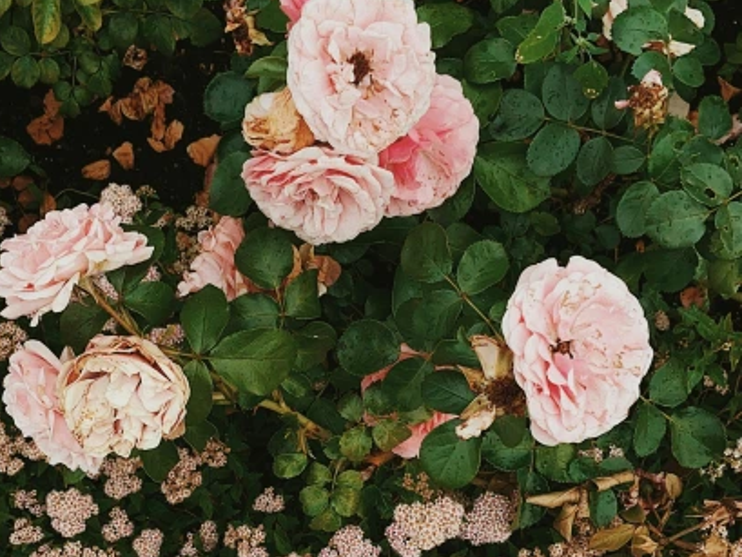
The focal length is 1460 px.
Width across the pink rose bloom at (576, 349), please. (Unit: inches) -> 4
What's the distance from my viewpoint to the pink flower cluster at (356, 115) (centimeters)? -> 75
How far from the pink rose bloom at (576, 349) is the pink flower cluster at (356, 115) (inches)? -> 7
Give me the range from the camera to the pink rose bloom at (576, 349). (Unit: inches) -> 30
